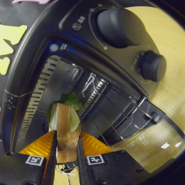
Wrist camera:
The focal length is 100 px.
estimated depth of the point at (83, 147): 3.7 inches.
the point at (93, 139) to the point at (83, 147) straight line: 0.9 inches.
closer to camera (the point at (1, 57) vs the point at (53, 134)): The point at (53, 134).
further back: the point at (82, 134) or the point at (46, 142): The point at (82, 134).
